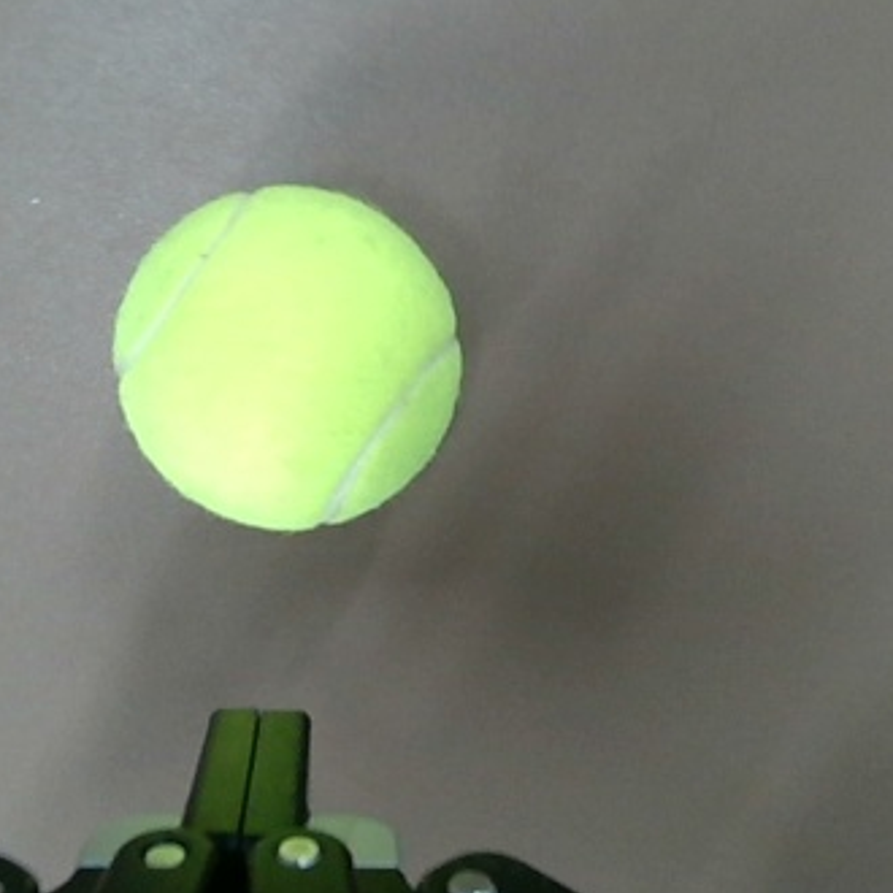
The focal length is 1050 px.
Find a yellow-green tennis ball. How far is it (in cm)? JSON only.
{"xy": [288, 328], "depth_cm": 18.4}
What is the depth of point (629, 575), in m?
0.241
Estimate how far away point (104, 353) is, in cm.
23.2
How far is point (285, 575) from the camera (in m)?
0.240
